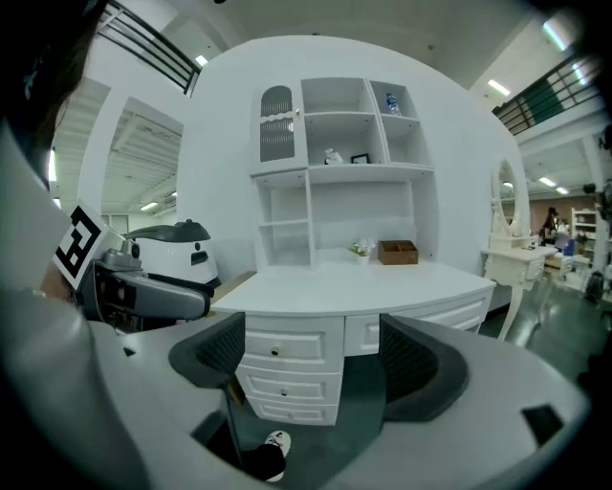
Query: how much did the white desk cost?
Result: can't tell from the photo
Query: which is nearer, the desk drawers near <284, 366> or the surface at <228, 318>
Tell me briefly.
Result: It looks like the surface at <228, 318> is nearer.
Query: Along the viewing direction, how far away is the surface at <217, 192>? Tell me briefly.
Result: The surface at <217, 192> sits about 1.068 m away.
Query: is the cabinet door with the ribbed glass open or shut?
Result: the ribbed glass door is shut.
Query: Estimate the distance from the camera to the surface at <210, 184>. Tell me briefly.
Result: It's 1.071 m away.
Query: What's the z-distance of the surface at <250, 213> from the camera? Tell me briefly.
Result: Roughly 1.043 m.
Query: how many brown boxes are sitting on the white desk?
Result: just one
